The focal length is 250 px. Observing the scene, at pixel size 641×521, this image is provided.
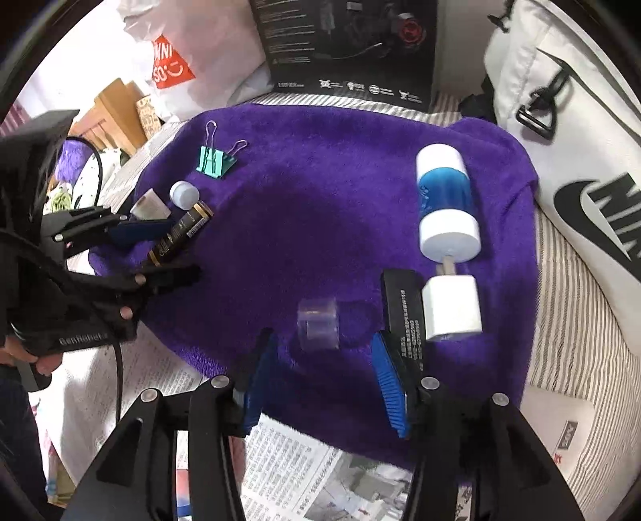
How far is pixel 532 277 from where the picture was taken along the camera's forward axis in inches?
3.83

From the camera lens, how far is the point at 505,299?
0.110 metres

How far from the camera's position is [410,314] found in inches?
4.74

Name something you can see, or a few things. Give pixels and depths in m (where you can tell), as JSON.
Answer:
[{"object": "clear cap", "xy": [319, 324]}, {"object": "plug", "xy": [453, 307], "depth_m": 0.103}, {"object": "towel", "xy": [321, 192], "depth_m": 0.175}, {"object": "box", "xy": [178, 235], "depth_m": 0.169}, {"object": "black bar", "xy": [405, 313], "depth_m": 0.121}]

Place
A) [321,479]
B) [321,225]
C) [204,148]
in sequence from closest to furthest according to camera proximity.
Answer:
[321,479] → [321,225] → [204,148]

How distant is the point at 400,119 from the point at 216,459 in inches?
8.58

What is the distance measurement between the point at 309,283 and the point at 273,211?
0.213 ft

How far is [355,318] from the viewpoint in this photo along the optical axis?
13.4 centimetres

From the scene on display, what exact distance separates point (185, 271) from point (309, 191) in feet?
0.348

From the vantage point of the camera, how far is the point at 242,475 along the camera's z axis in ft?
0.347

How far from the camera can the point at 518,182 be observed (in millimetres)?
121

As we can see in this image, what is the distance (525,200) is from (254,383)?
0.597 feet

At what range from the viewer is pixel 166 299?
15.7 centimetres

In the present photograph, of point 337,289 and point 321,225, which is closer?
point 337,289

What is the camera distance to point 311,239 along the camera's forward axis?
16.0 centimetres

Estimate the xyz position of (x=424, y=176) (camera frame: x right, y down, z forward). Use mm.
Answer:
(62, -60, 137)

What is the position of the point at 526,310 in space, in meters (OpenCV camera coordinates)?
(0.101, 0.019, 0.093)

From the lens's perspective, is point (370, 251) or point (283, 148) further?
point (283, 148)
